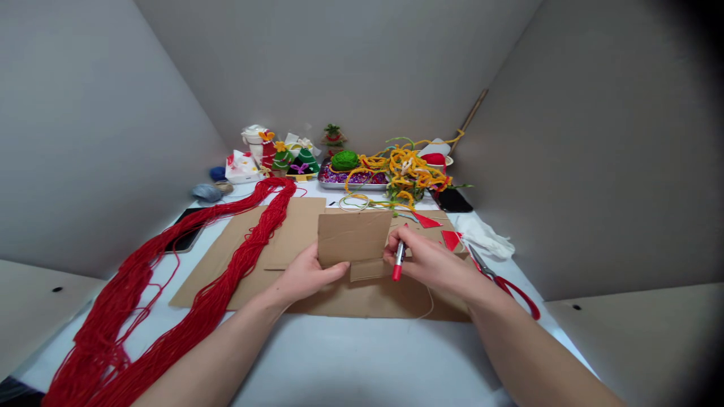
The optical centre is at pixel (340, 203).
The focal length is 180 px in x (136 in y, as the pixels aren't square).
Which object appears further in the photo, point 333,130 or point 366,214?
point 333,130

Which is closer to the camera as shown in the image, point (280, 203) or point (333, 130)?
point (280, 203)

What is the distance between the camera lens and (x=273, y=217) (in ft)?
1.35

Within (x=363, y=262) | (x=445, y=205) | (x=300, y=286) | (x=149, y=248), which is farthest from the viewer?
(x=445, y=205)

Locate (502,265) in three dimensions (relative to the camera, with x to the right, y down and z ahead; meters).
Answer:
(0.326, 0.165, 0.354)

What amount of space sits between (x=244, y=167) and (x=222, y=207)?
190 millimetres

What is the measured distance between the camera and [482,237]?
0.39 meters

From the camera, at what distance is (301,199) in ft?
1.62

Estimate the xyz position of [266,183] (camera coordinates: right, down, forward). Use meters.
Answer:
(-0.231, -0.083, 0.549)

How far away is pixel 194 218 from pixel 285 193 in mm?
224

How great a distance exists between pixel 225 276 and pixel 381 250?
272mm

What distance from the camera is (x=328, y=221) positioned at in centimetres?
22.3

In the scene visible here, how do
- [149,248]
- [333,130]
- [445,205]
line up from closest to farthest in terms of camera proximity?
[149,248], [445,205], [333,130]

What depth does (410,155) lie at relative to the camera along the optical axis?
1.483 feet

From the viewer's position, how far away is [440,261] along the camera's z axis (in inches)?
8.00

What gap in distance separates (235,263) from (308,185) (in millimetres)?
339

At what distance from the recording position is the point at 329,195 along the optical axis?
52.7 cm

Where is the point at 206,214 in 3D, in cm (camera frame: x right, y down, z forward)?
(-32.7, 3.5, 42.8)

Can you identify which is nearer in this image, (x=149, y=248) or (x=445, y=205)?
(x=149, y=248)

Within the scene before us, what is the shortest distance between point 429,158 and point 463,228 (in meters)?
0.28

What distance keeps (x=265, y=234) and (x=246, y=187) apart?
0.28 metres

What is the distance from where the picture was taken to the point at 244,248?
1.136 feet

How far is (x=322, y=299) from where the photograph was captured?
298 millimetres
